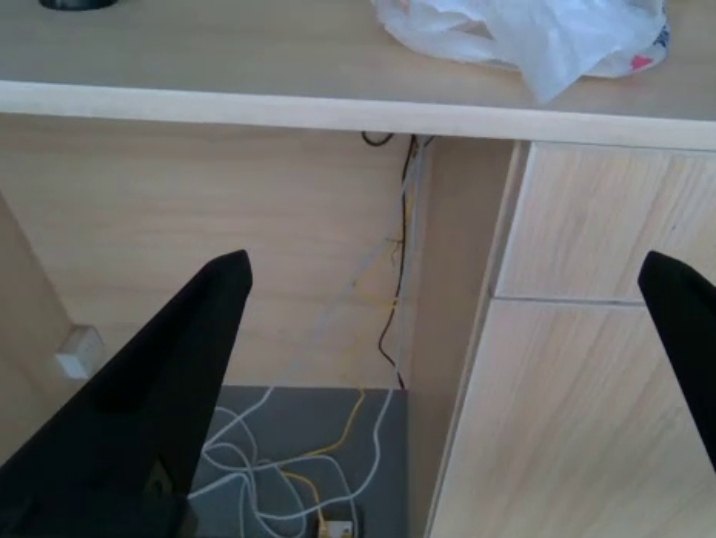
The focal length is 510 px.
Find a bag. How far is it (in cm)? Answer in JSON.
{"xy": [561, 39], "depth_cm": 26.0}
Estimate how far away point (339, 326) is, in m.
1.123
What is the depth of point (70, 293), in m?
1.035
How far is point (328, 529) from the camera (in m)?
1.038
